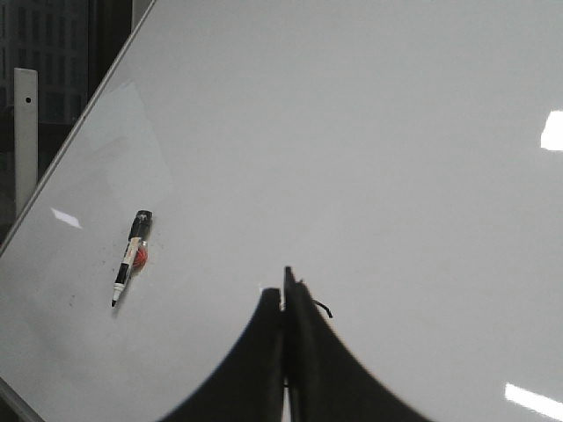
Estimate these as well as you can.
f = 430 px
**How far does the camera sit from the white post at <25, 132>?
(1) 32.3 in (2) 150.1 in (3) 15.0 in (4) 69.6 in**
1

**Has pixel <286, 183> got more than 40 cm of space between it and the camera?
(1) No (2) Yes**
2

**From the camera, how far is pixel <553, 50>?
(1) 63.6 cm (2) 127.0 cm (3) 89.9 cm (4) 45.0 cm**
4

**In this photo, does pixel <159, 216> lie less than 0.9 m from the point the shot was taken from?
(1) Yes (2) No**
1

